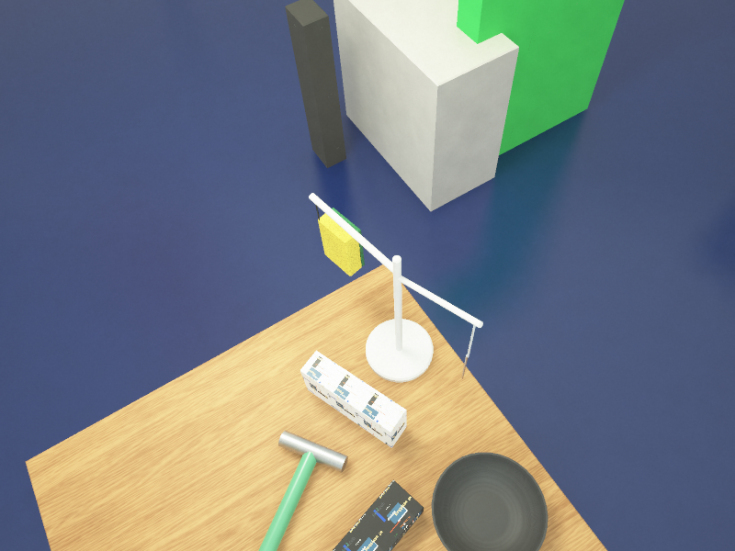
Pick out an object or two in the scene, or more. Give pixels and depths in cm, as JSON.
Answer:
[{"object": "box", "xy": [355, 399], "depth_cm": 89.5}, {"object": "hammer", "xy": [299, 481], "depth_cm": 89.5}, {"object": "bowl", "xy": [489, 505], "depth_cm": 88.2}, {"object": "sponge", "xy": [341, 244], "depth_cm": 89.9}]

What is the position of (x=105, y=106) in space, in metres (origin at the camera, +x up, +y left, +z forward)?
(0.679, 1.051, 2.357)

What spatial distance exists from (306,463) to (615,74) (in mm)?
2038

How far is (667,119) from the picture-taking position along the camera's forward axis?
2.15 m

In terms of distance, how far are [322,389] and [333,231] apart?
0.25 m

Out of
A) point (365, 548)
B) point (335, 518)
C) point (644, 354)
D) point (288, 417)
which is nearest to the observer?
point (365, 548)

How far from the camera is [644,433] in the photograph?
5.121ft

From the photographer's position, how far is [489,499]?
0.89 meters

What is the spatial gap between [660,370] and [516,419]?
436 mm

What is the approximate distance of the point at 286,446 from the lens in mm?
930

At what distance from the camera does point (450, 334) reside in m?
1.74

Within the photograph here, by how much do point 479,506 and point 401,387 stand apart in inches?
8.72

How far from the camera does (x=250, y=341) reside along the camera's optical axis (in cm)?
105.3

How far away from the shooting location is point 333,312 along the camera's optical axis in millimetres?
1074

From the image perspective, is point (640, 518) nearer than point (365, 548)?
No

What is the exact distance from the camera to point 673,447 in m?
1.54

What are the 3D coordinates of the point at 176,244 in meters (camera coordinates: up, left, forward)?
(0.103, 0.640, 1.975)

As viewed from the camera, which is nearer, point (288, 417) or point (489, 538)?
point (489, 538)
